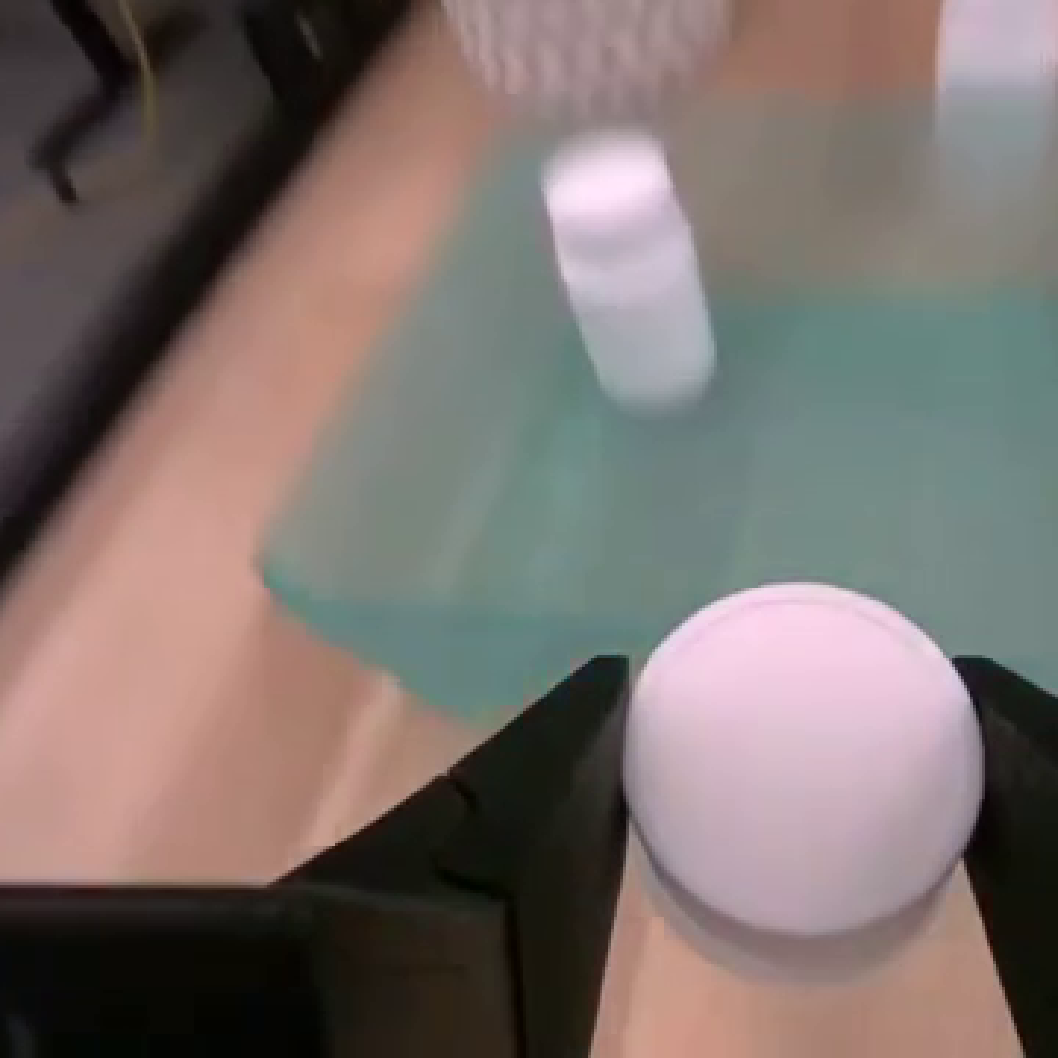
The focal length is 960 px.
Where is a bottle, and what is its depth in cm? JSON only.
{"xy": [615, 210], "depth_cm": 25.3}
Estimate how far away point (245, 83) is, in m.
2.364
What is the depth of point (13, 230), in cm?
216.2
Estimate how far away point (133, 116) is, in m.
2.395
